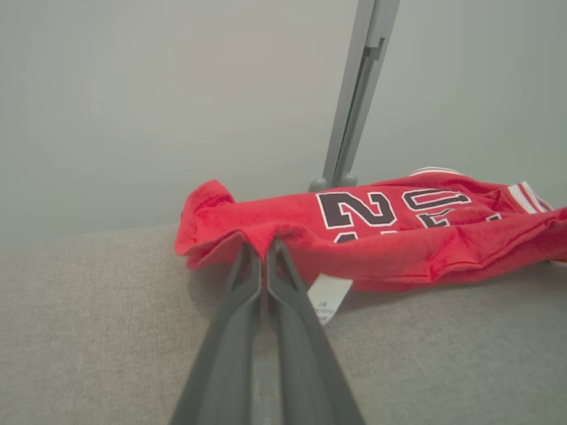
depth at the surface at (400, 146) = 0.648 metres.
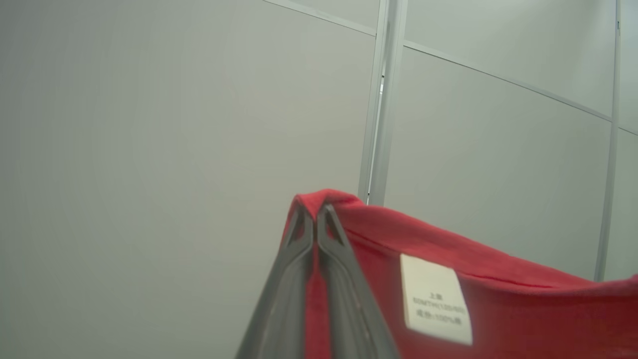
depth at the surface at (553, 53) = 0.714 metres.
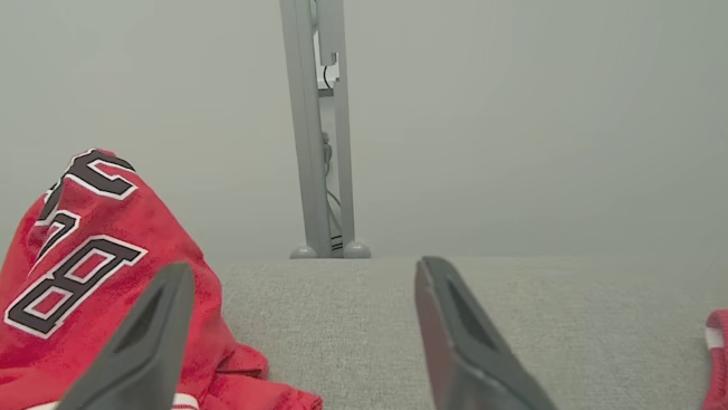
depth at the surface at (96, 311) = 0.254 metres.
